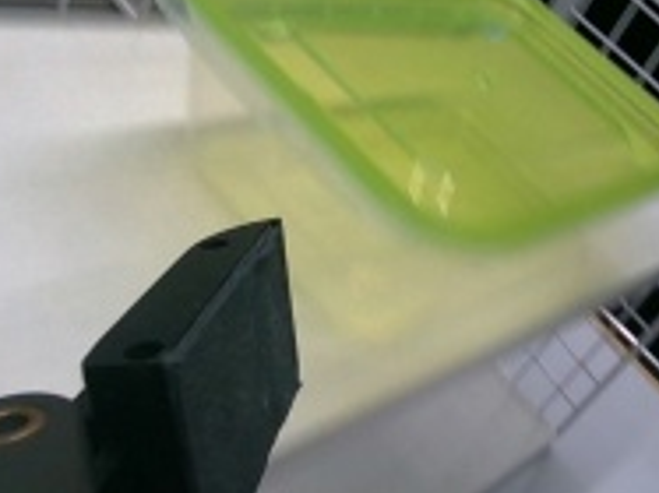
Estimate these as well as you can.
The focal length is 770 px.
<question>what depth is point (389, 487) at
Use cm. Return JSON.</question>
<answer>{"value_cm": 38.8}</answer>
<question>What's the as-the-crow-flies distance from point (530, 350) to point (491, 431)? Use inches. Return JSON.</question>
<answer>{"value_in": 4.2}</answer>
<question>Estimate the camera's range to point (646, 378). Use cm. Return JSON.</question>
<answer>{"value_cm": 55.7}</answer>
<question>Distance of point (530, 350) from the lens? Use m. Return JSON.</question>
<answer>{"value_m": 0.529}</answer>
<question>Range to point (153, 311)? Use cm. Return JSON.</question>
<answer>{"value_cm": 8.7}</answer>
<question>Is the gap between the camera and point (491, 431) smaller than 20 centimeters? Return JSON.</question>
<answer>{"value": false}</answer>
